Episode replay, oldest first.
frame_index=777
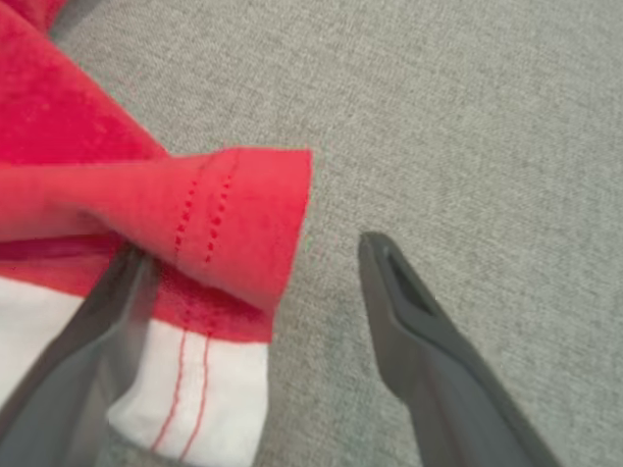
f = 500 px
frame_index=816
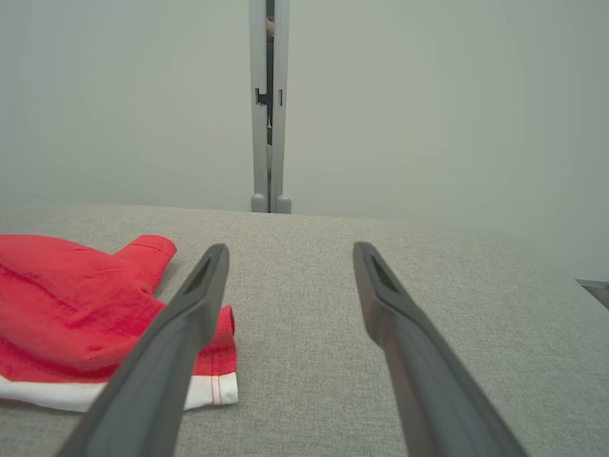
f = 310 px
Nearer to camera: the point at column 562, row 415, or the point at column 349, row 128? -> point at column 562, row 415
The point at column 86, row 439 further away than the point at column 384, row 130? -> No
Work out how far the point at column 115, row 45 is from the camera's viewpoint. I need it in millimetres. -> 670
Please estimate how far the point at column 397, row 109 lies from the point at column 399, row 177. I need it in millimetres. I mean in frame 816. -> 165
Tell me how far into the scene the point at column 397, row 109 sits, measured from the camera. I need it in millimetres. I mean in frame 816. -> 732
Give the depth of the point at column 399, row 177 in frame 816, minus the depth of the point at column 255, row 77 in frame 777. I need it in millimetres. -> 661
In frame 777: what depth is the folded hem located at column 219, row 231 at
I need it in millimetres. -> 83
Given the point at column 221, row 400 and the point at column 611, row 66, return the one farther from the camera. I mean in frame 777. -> point at column 611, row 66
